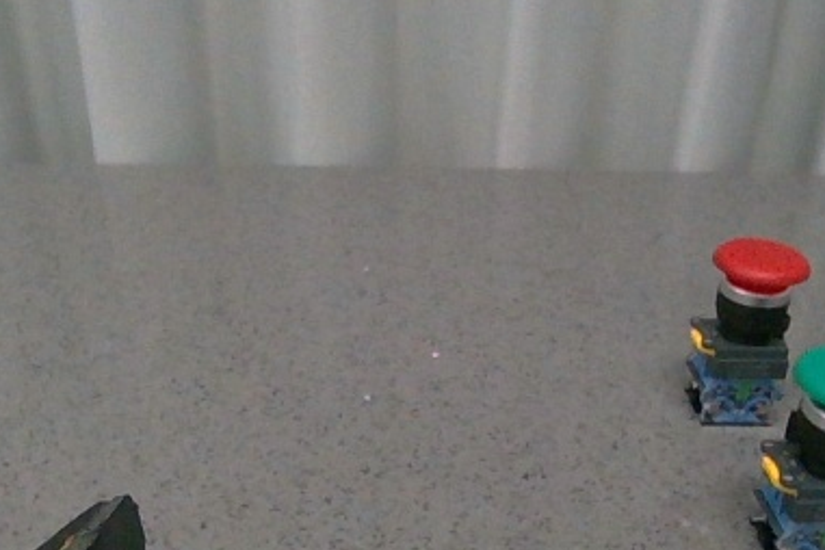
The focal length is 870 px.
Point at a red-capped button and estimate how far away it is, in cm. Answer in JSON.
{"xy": [763, 267], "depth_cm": 34.9}
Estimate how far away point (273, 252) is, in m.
0.545
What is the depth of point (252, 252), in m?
0.545
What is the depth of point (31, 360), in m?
0.425
